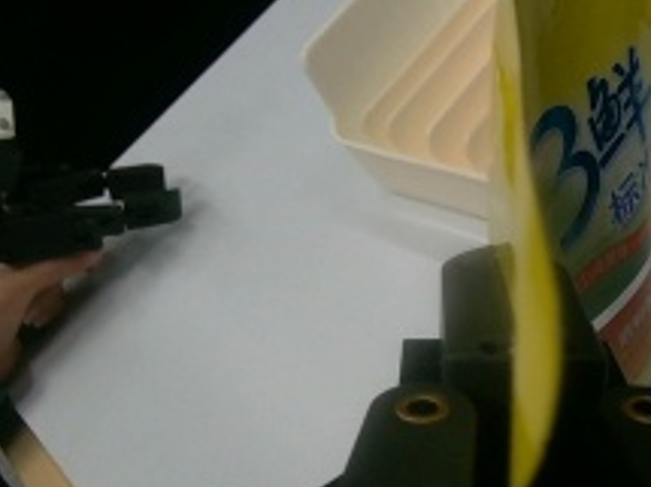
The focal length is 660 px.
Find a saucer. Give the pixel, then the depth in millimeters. I can't answer that: there isn't a saucer in the photo.
